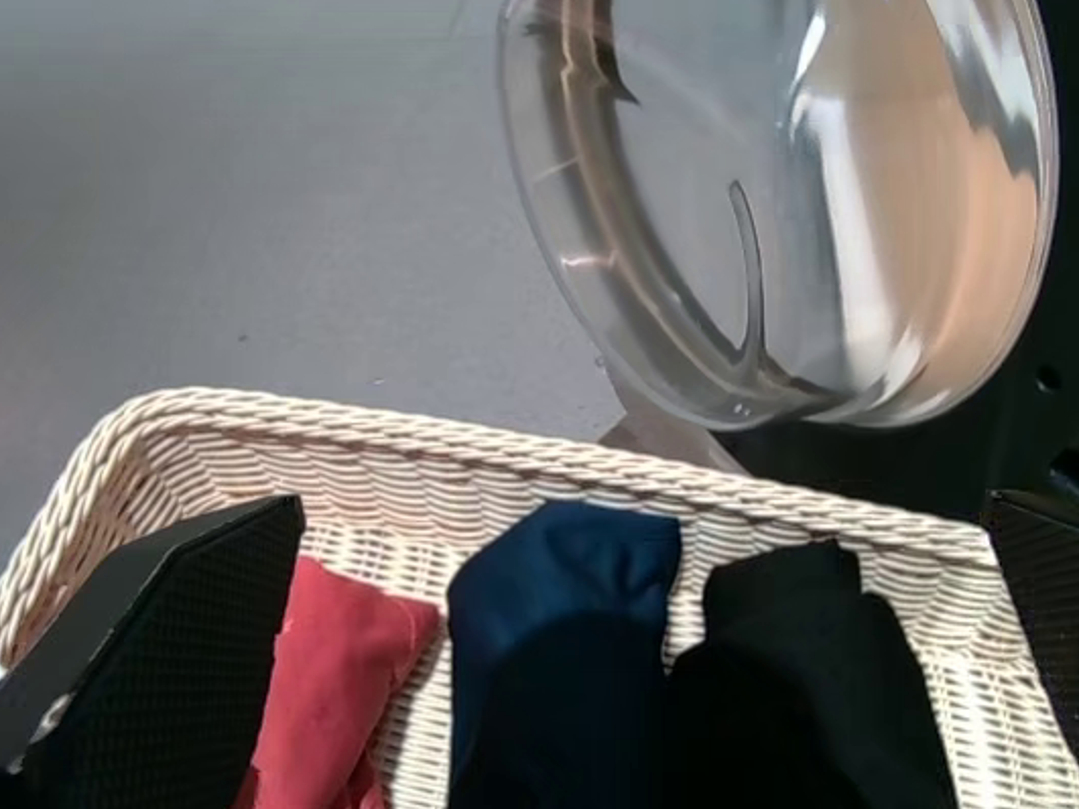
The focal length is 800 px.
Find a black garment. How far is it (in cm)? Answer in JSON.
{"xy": [819, 803], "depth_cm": 27.4}
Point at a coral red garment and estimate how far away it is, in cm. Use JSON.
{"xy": [309, 803], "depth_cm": 26.2}
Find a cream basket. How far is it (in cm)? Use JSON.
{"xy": [405, 492], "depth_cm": 35.7}
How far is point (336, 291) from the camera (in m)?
1.024
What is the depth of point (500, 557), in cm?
32.7
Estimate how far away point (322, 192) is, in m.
1.171
